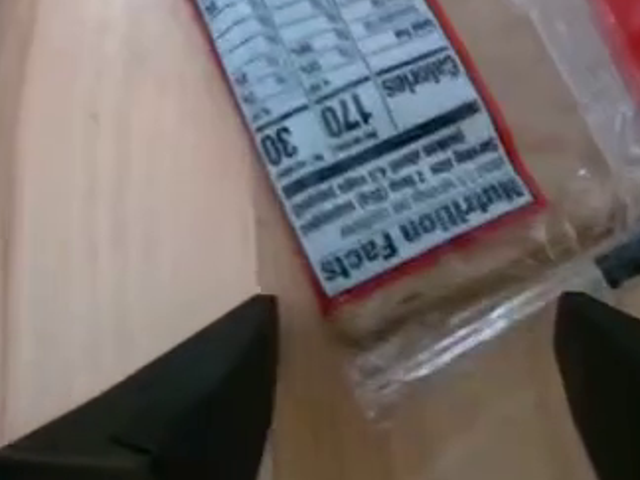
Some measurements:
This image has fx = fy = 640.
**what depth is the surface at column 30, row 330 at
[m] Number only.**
0.114

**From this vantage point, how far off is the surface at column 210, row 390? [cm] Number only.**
7.5

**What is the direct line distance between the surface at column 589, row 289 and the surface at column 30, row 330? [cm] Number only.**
10.0

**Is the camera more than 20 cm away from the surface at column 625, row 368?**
no

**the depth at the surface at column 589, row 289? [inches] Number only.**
4.5

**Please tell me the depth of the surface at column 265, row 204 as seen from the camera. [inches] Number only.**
4.7

